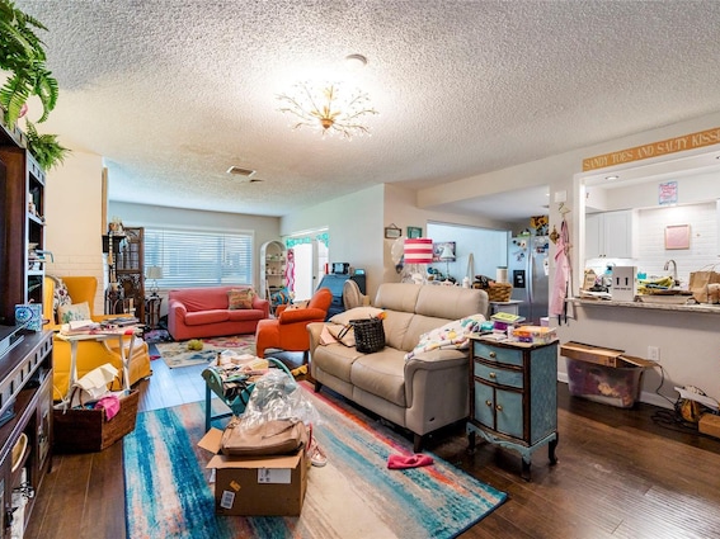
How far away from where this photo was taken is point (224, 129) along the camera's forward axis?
3.12 m

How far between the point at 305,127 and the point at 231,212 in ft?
16.2

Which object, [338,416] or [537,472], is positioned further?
[338,416]

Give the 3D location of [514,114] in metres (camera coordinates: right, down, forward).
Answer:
(1.24, -1.24, 2.80)

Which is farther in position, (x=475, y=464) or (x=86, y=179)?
(x=86, y=179)

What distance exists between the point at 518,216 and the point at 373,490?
6084 millimetres

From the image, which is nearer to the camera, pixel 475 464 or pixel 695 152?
pixel 475 464

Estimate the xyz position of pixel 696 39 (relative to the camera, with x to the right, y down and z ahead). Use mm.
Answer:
(1803, -1231, 1863)

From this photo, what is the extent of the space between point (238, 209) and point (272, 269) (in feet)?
4.96

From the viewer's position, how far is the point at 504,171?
14.1 feet

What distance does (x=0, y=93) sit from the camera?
5.29 ft

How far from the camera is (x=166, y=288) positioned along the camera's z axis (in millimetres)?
6956

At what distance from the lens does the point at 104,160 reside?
4034mm

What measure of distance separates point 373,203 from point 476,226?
2371 mm

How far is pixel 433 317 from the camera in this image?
3.01 meters

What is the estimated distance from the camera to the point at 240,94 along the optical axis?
2.49 meters

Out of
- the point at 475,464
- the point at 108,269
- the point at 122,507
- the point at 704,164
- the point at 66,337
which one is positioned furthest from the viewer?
the point at 108,269

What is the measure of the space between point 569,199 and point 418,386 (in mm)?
2736

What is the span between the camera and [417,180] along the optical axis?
489 cm

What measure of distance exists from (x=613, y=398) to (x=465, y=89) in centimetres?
280

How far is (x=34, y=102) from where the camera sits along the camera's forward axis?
2643 millimetres

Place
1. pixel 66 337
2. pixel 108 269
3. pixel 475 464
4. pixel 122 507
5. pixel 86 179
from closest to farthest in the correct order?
pixel 122 507 → pixel 475 464 → pixel 66 337 → pixel 86 179 → pixel 108 269

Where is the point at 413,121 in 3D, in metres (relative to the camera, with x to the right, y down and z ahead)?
(0.45, -1.26, 2.96)
